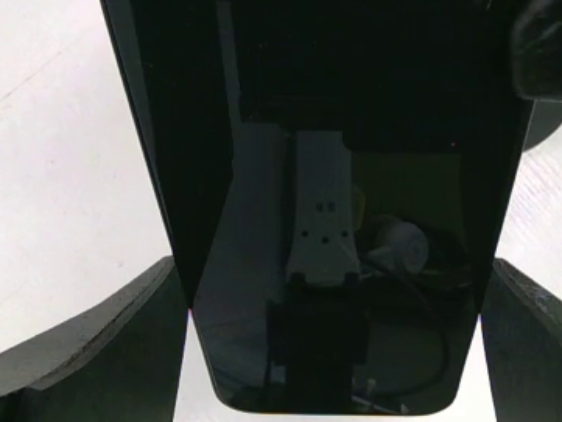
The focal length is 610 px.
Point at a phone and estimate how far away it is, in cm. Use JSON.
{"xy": [315, 52], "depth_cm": 9.7}
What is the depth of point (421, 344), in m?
0.156
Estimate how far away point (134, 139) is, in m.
0.401
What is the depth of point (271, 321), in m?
0.149
